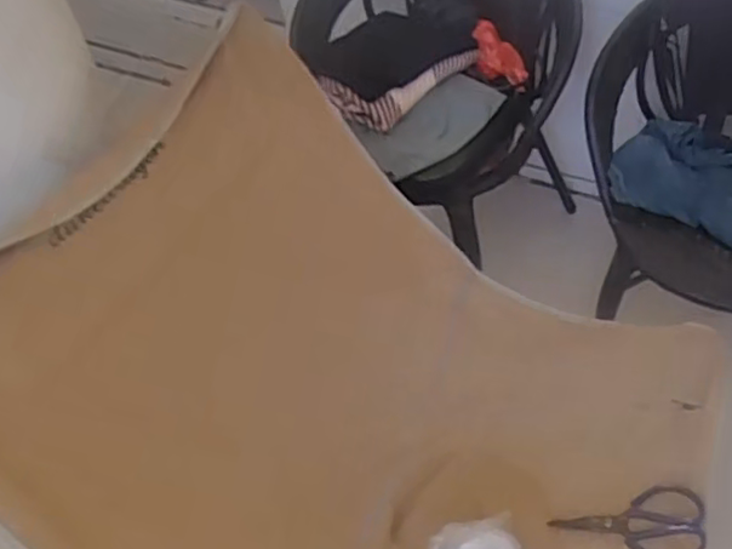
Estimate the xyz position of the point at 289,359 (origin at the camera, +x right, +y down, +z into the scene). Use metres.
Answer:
(-0.082, 0.097, 0.942)

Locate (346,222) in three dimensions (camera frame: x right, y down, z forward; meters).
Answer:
(-0.019, -0.063, 0.953)

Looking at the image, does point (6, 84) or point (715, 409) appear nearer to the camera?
point (6, 84)

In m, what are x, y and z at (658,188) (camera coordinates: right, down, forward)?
(0.471, -0.138, 1.189)

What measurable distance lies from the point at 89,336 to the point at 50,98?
21.4cm

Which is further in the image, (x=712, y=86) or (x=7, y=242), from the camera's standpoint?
(x=712, y=86)

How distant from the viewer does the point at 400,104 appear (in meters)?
1.291

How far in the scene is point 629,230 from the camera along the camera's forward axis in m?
1.198

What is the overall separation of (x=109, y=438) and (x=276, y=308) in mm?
223

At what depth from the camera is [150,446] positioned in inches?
32.19

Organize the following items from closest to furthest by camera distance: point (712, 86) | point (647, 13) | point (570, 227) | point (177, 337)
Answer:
point (177, 337) → point (647, 13) → point (712, 86) → point (570, 227)

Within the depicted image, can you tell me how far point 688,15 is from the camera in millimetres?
1223

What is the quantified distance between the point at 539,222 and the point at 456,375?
2.625 ft

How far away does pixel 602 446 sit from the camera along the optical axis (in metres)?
0.996

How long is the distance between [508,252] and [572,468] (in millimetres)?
772

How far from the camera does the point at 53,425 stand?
740 millimetres

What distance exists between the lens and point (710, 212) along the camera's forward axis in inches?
45.42

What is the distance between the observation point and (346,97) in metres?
1.293

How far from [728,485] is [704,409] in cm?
9.9

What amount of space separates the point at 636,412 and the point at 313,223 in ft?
1.595

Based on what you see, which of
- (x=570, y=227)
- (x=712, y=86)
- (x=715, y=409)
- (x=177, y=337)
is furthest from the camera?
(x=570, y=227)

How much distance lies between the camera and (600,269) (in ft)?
5.553
